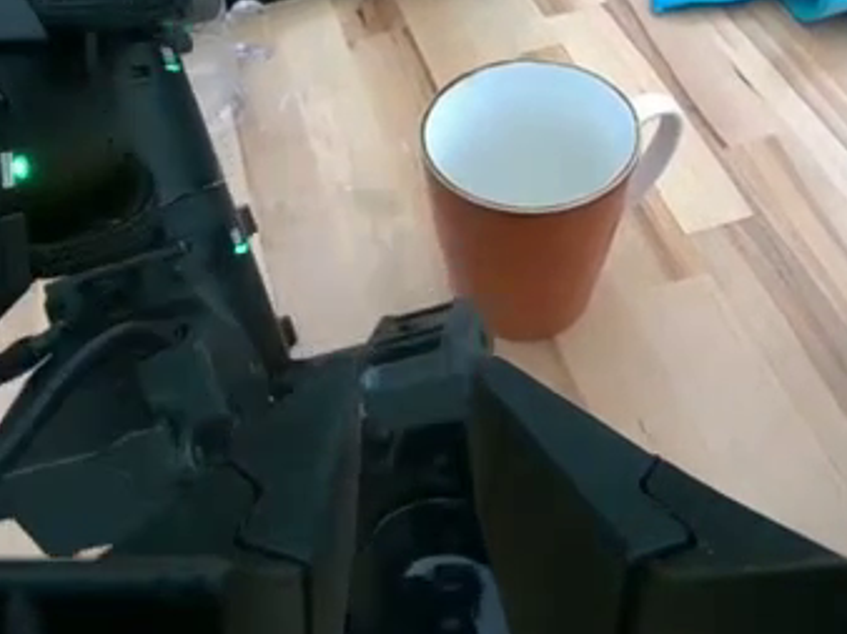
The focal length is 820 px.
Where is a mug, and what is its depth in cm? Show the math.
Pixel: (540, 159)
Edges: (421, 122), (612, 232)
Apparent size = sqrt((612 - 421)**2 + (232 - 122)**2) = 220 px
True size ~ 9.6 cm
Distance = focal length * true size / apparent size = 820 * 9.6 / 220 = 35.8 cm
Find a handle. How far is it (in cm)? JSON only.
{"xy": [657, 109], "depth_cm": 37.6}
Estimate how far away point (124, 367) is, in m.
0.20
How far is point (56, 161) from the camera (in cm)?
18.5
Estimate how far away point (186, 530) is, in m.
0.06
